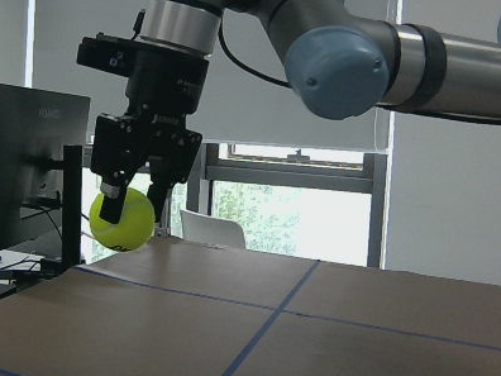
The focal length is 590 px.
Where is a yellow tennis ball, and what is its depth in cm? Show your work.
Location: (122, 237)
Edge pixels: (90, 227), (153, 214)
Size in pixels = sqrt((153 - 90)^2 + (227 - 214)^2) = 64 px
Actual size: about 6.2 cm
Depth = focal length * actual size / size in pixels = 590 * 6.2 / 64 = 57.2 cm
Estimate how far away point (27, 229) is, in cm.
118.3
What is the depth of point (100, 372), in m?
0.686
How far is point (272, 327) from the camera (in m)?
0.868
